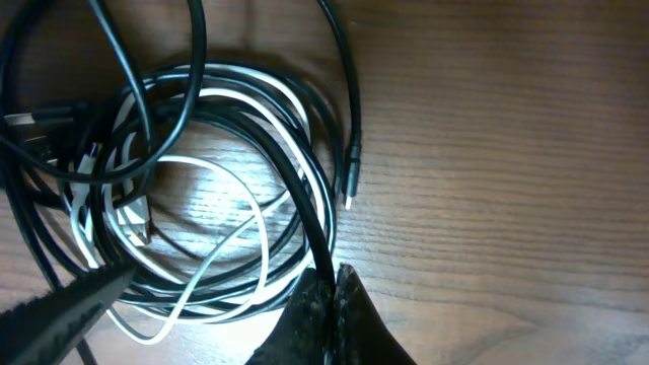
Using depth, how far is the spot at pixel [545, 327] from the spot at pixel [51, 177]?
Estimated: 282 millimetres.

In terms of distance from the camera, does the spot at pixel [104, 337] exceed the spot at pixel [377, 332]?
Yes.

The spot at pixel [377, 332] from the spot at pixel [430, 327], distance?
My estimate is 157 millimetres.

